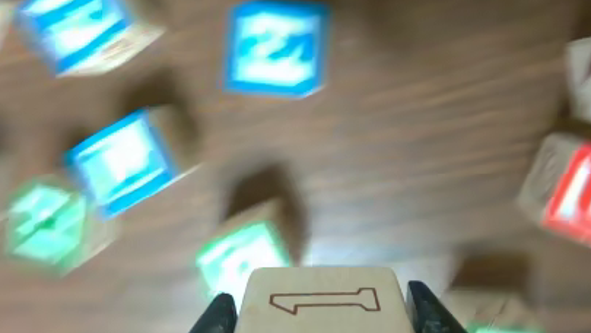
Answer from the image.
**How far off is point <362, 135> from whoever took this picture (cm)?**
Approx. 19.9 cm

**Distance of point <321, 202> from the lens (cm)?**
Approx. 20.7 cm

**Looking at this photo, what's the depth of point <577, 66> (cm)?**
Approx. 17.4 cm

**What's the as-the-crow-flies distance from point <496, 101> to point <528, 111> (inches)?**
Approx. 0.5 in

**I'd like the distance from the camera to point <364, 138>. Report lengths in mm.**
Approx. 199 mm

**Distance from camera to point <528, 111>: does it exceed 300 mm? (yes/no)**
No

